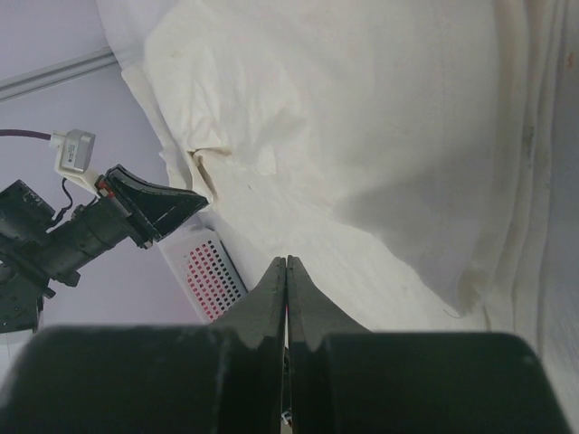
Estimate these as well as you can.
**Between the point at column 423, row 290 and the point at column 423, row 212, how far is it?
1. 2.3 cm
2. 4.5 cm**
2. 4.5 cm

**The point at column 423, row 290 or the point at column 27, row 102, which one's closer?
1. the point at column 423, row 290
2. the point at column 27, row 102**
1. the point at column 423, row 290

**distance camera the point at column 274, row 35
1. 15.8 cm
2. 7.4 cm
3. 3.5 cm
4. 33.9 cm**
1. 15.8 cm

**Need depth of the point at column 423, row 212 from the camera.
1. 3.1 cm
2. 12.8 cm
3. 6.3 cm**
2. 12.8 cm

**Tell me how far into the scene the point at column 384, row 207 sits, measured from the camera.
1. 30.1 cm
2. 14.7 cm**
2. 14.7 cm

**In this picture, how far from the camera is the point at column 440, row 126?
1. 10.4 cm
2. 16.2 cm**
1. 10.4 cm

